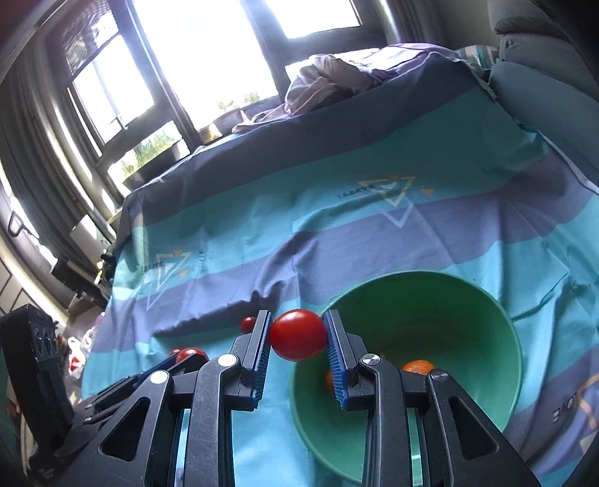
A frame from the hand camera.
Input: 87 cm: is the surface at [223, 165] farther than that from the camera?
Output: nope
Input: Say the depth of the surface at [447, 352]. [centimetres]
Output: ~19.9 cm
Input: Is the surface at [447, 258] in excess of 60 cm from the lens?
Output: nope
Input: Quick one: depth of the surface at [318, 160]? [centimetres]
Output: ~55.6 cm
